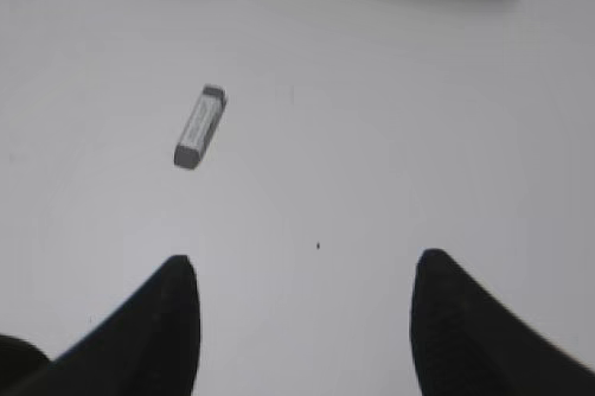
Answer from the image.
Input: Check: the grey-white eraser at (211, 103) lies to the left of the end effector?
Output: Yep
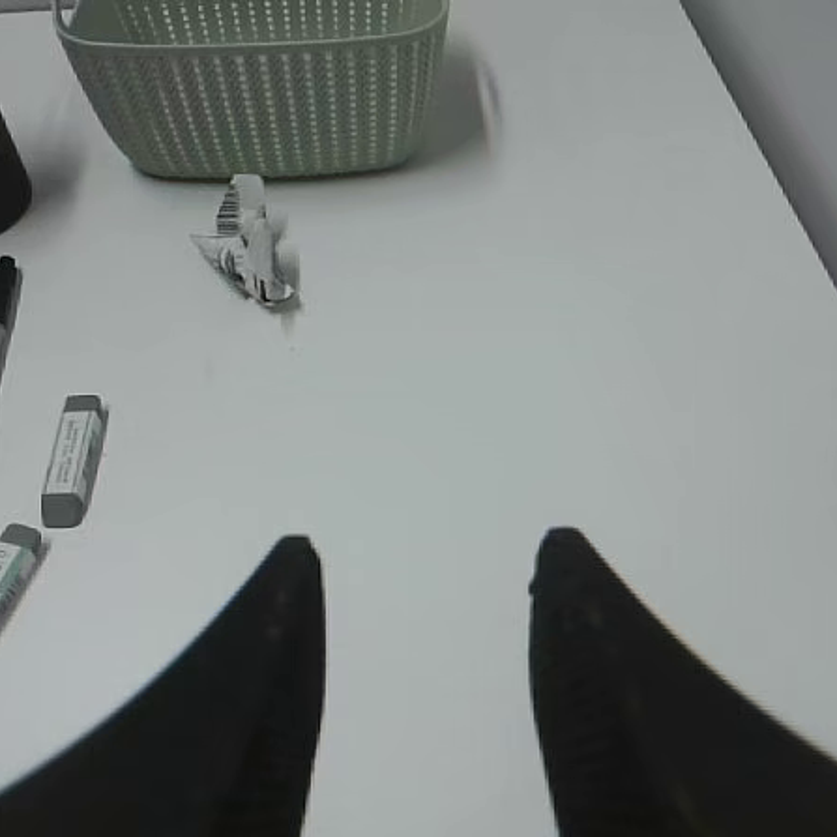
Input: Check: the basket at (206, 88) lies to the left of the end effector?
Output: Yep
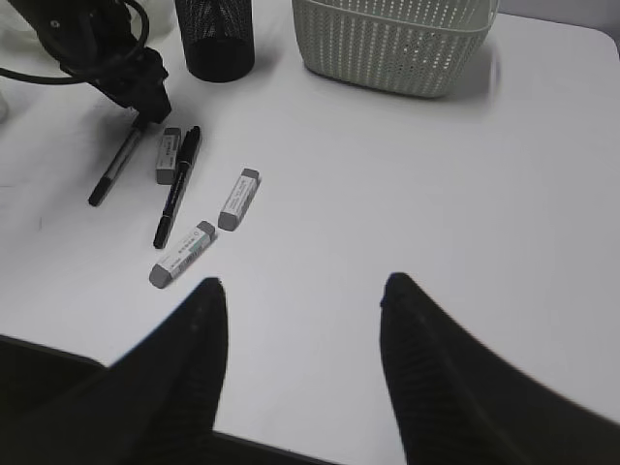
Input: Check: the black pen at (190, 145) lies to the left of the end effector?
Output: Yep
